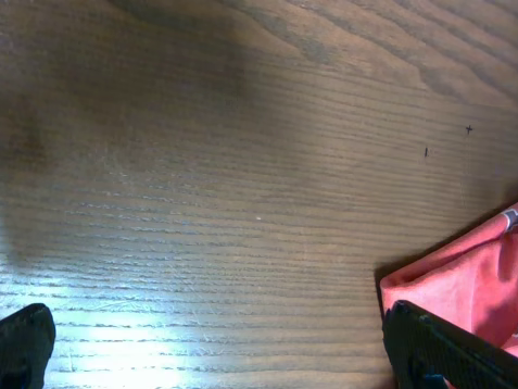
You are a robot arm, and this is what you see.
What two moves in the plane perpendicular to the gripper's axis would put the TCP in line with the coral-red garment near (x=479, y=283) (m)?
0.161 m to the right, 0.071 m down
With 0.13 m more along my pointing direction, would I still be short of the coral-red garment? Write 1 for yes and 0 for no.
0
